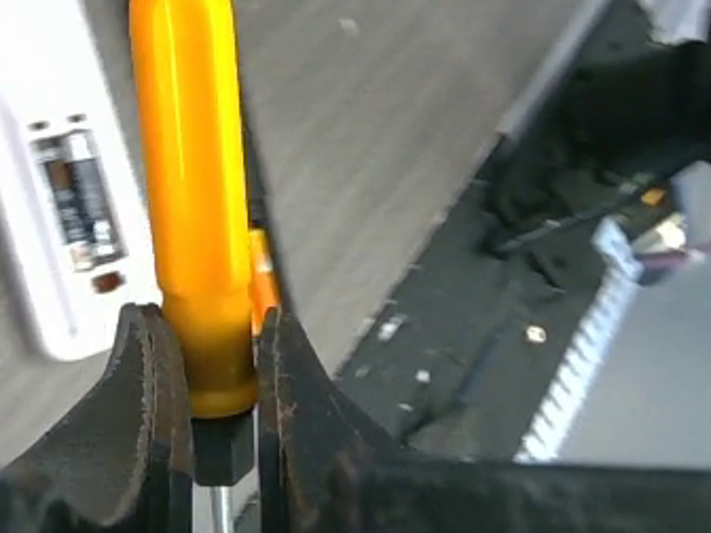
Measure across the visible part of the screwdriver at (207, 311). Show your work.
Real size ≈ 1.6 cm
Endpoints: (165, 316), (257, 307)
Size in pixels = √((257 − 165)² + (316 − 307)²) = 92 px
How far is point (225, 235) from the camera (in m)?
0.131
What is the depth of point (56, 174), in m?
0.272
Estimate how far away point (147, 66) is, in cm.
12.5
